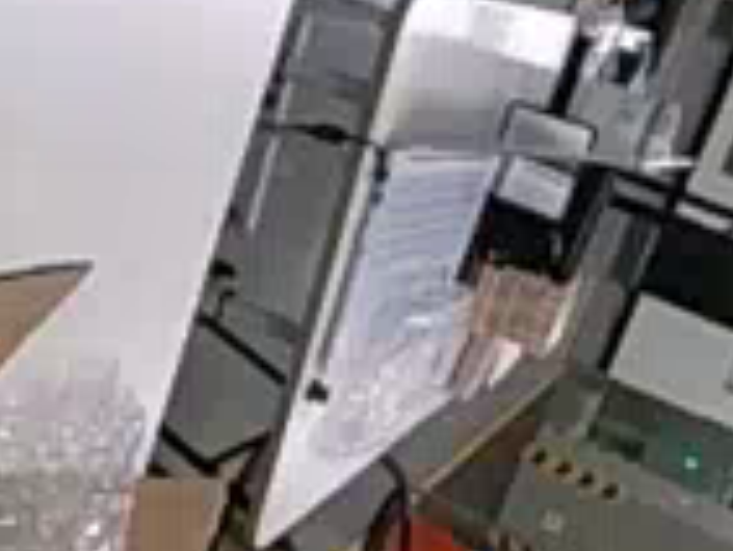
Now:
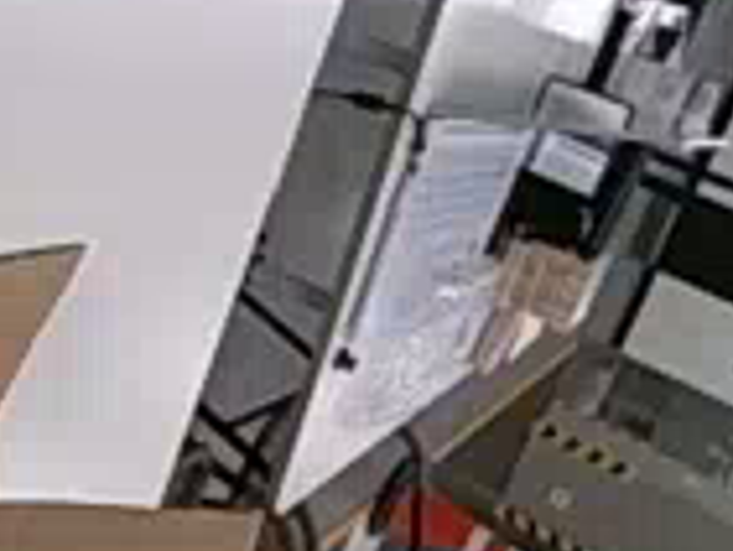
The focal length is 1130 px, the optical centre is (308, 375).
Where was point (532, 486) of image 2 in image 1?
[525, 511]
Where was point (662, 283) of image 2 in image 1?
[646, 305]
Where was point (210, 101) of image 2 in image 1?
[151, 134]
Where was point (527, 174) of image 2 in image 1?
[495, 200]
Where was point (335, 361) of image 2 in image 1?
[308, 392]
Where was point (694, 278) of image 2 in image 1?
[676, 298]
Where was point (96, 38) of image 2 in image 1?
[27, 76]
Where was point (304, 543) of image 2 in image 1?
out of view
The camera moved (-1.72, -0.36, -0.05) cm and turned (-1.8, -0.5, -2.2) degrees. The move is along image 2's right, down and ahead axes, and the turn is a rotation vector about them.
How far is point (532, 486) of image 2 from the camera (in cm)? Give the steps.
In image 1: (525, 511)
Lens distortion: small
Corrected for the turn = (525, 511) rotated by (1.8, 0.5, 2.2) degrees = (530, 484)
Shift in x = 530 - 532 = -2 px, too small to triangulate
Depth by eye ≈ 851.4 cm
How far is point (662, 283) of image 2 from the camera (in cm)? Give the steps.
In image 1: (646, 305)
Lens distortion: small
Corrected for the turn = (646, 305) rotated by (1.8, 0.5, 2.2) degrees = (661, 282)
Shift in x = 661 - 662 = -1 px, too small to triangulate
Depth by eye ≈ 1038.9 cm
